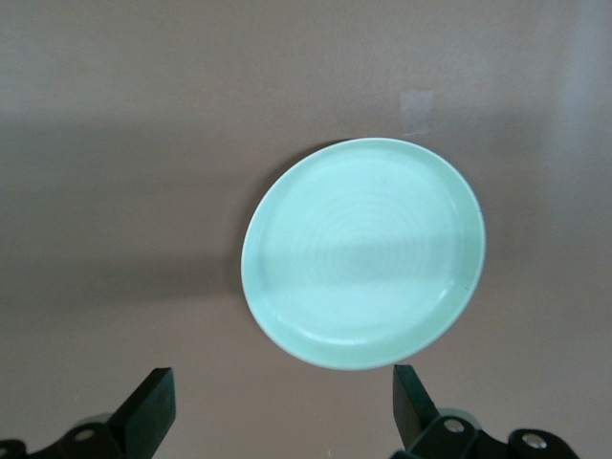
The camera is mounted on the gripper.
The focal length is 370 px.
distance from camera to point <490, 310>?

Approx. 32.7cm

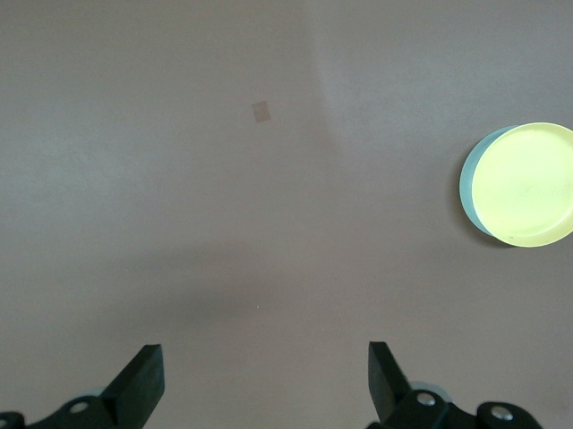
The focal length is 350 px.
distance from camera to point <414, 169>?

Approx. 54.8cm

